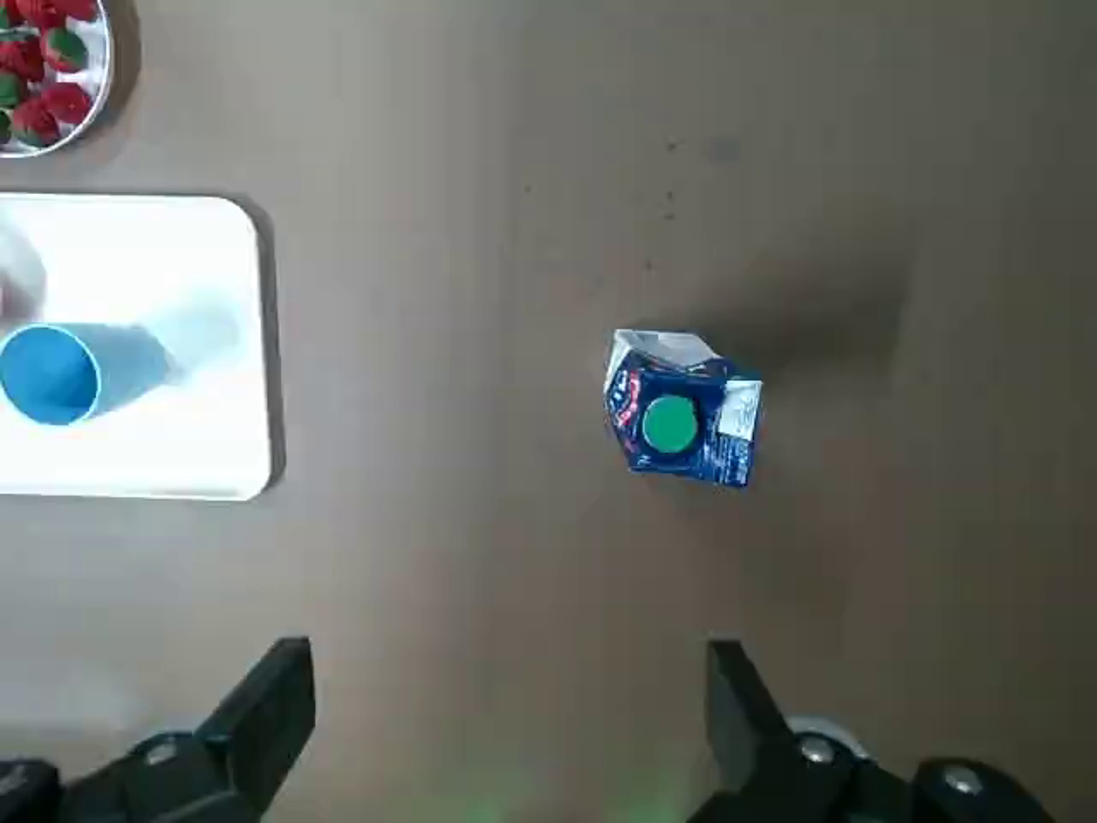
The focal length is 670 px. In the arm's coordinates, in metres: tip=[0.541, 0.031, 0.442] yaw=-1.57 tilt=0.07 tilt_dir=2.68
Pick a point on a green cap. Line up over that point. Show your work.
Green cap: pixel (672, 415)
Spot straight below the gripper: (557, 388)
Offset right in the picture ~ 0.073 m
Offset up in the picture ~ 0.009 m (as if seen from straight overhead; perspective puts the point's pixel below the landing spot)
Picture right, in the arm's axes = (cos(yaw), sin(yaw)) = (cos(-1.57), sin(-1.57)) = (0.001, -1.000)
Picture up, in the arm's axes = (-sin(yaw), cos(yaw)) = (1.000, 0.001)
Move = offset right * picture right + offset up * picture up = 0.073 * (0.001, -1.000) + 0.009 * (1.000, 0.001) = (0.009, -0.073) m
Target = tip + move = (0.541, 0.031) + (0.009, -0.073) = (0.550, -0.042) m
Length of the move = sqrt(0.009**2 + (-0.073)**2) = 0.074 m
Lined up before the move (within 0.02 m)? 0.074 >= 0.02, so no
